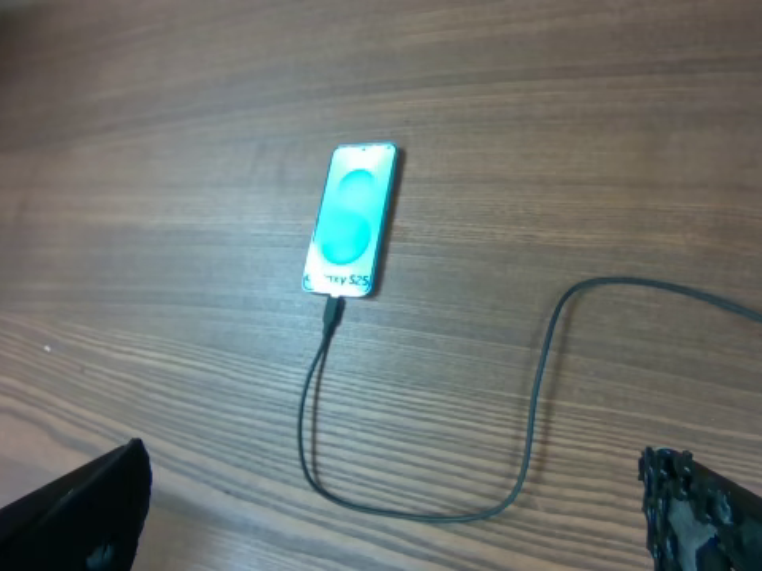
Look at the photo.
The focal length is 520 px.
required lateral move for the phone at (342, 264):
left
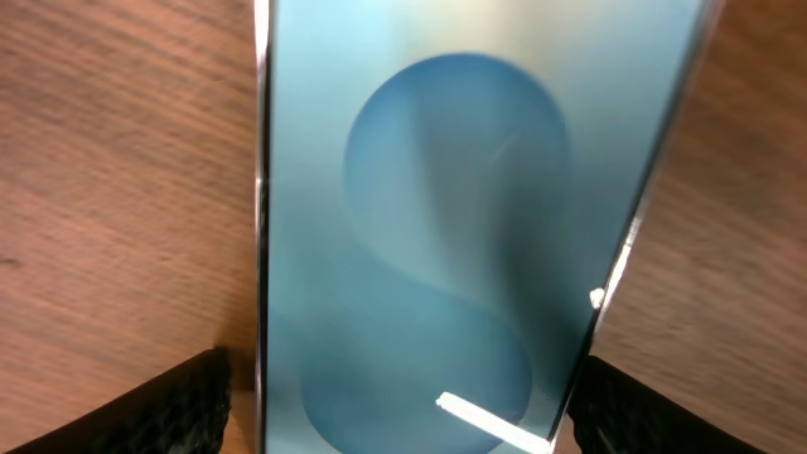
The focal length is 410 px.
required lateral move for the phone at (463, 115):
right
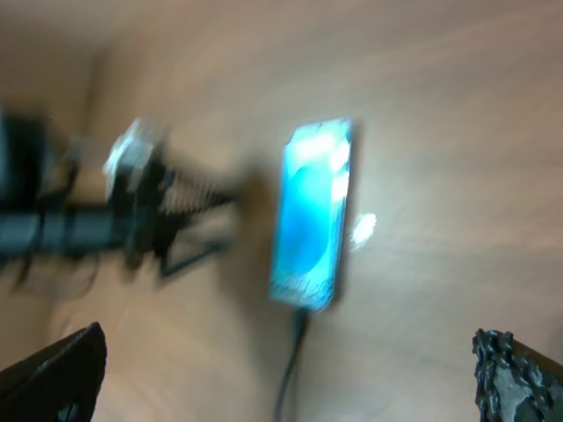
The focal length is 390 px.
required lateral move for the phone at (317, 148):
right
